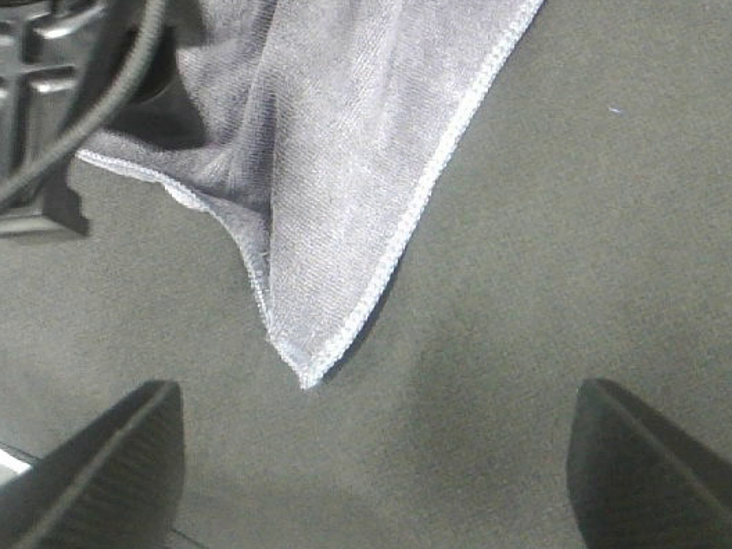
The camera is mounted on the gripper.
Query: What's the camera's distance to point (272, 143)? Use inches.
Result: Somewhere near 10.0in.
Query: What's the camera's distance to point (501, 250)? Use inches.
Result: Somewhere near 9.2in.
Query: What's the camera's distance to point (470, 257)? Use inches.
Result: Somewhere near 9.3in.
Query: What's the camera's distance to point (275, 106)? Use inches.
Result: Somewhere near 10.0in.
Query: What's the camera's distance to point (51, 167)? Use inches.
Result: Somewhere near 6.5in.
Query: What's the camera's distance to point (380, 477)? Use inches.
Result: Somewhere near 9.3in.
